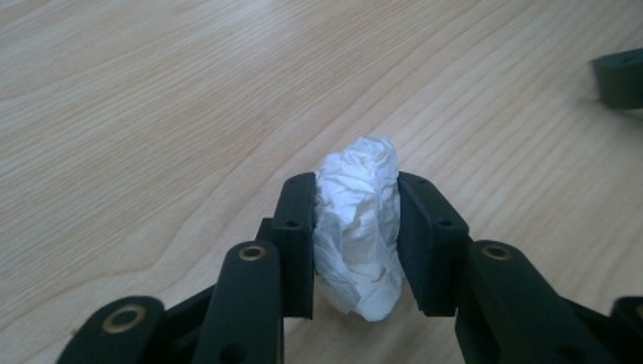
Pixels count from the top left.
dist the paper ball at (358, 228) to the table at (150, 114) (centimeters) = 10
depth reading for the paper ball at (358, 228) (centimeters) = 9
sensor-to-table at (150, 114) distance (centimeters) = 14
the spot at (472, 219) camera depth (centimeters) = 12
